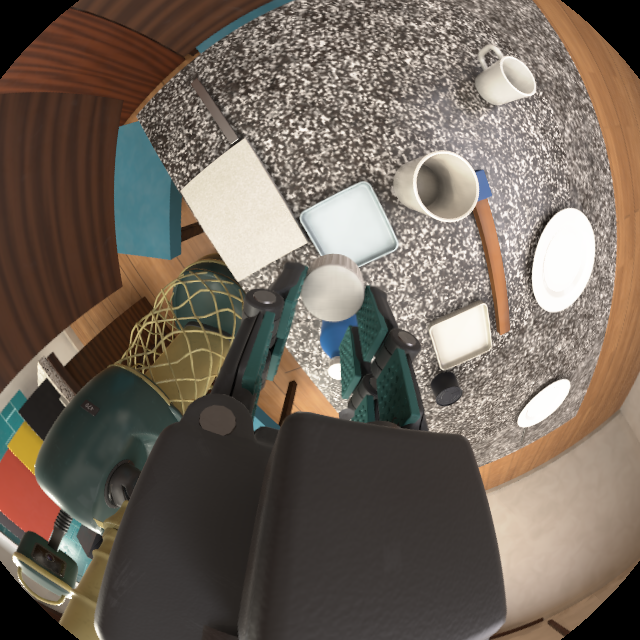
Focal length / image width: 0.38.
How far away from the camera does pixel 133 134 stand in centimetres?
46.0

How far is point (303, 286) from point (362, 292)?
3.3 cm

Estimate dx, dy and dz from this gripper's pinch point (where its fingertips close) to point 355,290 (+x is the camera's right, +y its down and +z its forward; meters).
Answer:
(0.018, -0.020, -0.004)

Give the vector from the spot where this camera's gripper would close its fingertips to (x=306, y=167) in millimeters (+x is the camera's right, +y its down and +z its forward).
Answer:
(-24, -254, 206)

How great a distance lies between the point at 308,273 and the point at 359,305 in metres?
0.034

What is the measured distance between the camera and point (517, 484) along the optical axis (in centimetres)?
272.2

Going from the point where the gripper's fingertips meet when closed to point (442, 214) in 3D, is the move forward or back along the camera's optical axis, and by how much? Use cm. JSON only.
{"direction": "forward", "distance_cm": 14.2}

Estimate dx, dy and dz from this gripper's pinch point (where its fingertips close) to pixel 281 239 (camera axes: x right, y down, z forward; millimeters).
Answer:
(-69, -143, 263)

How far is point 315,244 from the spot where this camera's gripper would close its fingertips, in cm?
28.9

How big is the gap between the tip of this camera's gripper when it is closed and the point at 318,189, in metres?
0.314

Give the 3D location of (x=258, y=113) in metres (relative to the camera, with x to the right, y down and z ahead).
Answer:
(-0.104, -0.348, 0.292)

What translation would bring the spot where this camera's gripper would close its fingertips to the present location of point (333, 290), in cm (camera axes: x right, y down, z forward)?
(0.5, -2.0, -0.3)

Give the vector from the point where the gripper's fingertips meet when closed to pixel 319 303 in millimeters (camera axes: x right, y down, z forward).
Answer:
(-2, -13, 2)

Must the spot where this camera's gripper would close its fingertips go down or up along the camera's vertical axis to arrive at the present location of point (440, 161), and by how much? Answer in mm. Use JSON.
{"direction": "up", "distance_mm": 224}

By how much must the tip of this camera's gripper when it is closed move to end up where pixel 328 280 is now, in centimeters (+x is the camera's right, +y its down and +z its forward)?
(0.2, -2.5, -0.5)

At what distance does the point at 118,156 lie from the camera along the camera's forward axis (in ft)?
1.625

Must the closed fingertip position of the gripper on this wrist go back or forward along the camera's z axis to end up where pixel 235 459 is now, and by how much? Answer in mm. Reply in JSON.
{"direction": "back", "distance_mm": 98}

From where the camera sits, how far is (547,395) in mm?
567

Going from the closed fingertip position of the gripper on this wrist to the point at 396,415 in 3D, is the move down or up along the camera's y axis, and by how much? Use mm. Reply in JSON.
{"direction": "down", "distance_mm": 28}

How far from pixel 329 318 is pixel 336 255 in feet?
0.126
